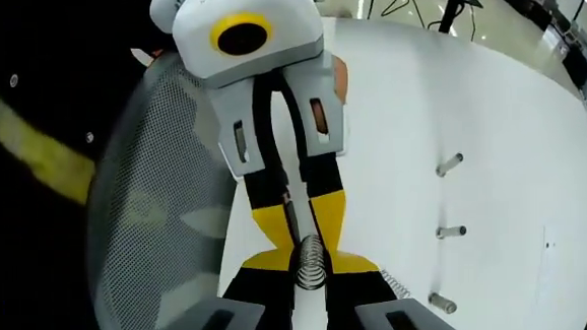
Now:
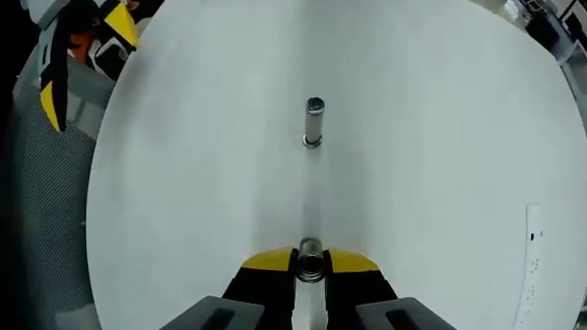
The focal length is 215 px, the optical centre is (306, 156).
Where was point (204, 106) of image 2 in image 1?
[372, 140]
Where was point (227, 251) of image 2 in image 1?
[393, 237]
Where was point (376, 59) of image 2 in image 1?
[468, 122]
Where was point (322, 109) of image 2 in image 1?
[462, 159]
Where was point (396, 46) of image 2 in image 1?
[478, 112]
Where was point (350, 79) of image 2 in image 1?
[456, 136]
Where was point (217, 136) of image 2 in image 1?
[386, 163]
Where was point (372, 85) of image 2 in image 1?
[467, 141]
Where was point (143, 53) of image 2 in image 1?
hidden
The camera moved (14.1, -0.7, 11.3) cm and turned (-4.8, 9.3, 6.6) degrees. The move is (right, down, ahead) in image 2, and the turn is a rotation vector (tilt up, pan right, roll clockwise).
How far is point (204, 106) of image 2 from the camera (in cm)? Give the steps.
Match in image 1: (372, 140)
Lens distortion: too large to triangulate
Estimated depth ≈ 19.2 cm
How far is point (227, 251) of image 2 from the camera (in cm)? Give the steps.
Match in image 1: (393, 237)
Lens distortion: too large to triangulate
Estimated depth ≈ 15.3 cm
